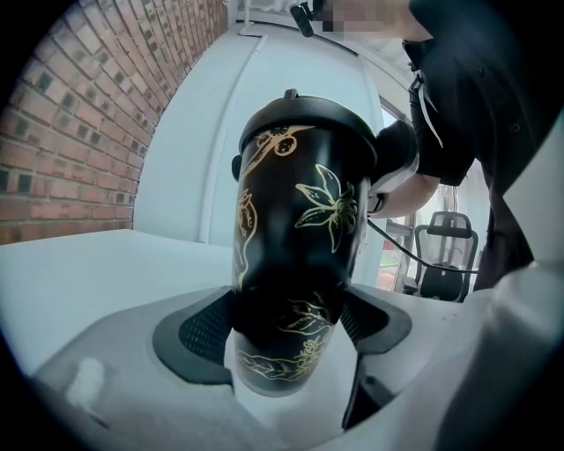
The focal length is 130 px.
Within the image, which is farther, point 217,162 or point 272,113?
point 217,162

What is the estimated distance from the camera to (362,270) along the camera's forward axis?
2.254ft

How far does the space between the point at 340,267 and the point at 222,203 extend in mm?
551

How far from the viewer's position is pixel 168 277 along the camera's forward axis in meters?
0.408

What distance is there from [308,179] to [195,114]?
791 millimetres

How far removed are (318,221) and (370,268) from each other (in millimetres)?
840

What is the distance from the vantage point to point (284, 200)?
0.071 meters

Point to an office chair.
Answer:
(442, 284)

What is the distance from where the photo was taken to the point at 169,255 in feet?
1.348

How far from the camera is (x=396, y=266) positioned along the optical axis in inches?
48.65

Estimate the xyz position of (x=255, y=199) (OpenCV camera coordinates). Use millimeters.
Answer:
(-17, -14, 77)

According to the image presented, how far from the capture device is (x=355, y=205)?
0.077 m

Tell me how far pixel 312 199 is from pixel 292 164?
2.2 centimetres

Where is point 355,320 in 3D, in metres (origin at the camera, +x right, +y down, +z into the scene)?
(0.054, 0.073, 0.080)

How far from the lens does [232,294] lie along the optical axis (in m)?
0.095

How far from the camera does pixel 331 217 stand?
0.237ft

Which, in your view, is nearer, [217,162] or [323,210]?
[323,210]

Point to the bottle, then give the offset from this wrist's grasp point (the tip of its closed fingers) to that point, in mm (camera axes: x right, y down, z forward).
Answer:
(300, 211), offset (1, -60, -40)

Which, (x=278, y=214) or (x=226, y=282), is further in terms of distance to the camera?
(x=226, y=282)
